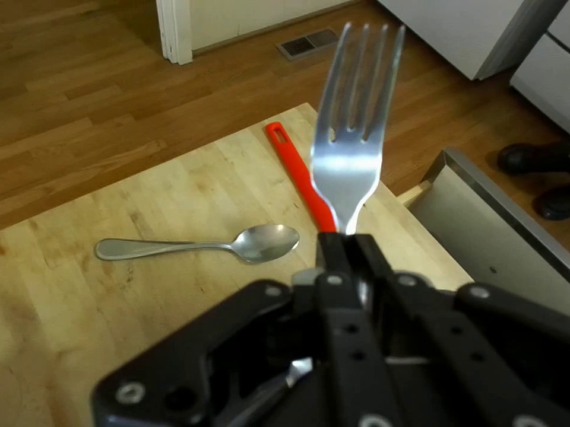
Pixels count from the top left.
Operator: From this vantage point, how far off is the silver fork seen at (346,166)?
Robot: 17.4 centimetres
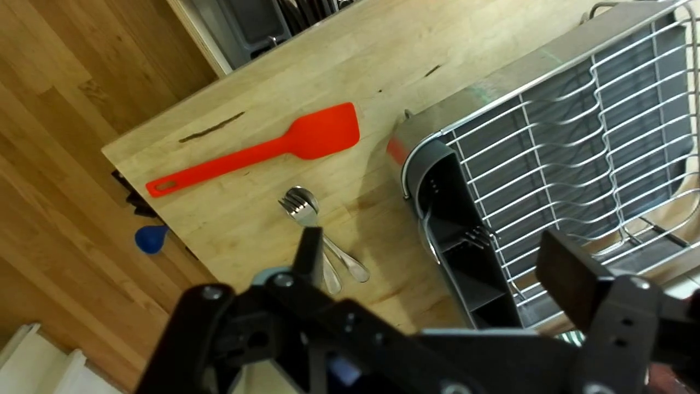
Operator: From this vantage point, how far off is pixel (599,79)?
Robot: 46.6 centimetres
